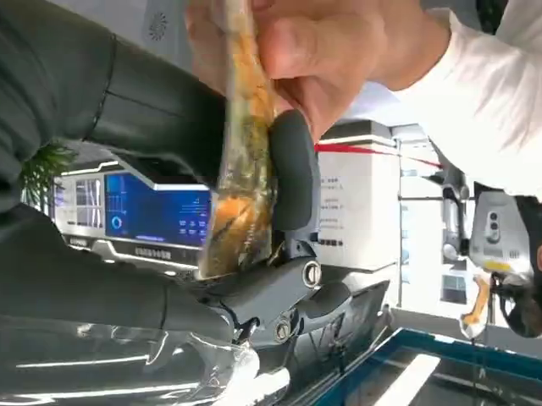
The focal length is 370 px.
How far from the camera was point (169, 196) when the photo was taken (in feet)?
24.139

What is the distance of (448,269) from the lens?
553.5 cm

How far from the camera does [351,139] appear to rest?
5367 mm

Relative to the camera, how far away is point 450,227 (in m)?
1.826

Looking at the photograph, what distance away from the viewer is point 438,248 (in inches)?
221.86

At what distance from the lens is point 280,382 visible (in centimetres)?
250.8

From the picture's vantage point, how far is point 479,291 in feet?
5.253

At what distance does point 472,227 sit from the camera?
1676 millimetres

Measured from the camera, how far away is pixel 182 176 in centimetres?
108.8
